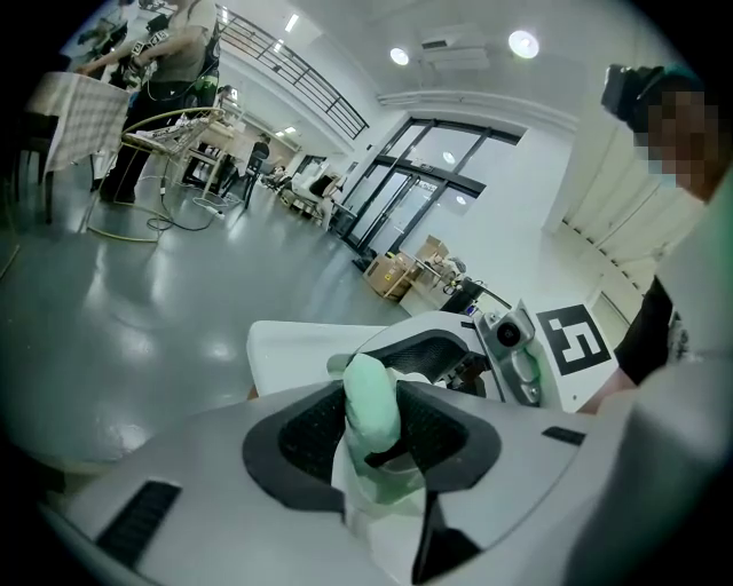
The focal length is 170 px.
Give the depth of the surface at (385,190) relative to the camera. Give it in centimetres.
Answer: roughly 397.2 centimetres
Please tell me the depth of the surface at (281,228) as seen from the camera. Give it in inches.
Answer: roughly 82.5 inches
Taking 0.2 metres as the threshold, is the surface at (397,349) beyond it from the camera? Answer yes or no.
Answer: no
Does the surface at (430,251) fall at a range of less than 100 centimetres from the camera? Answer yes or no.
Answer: no
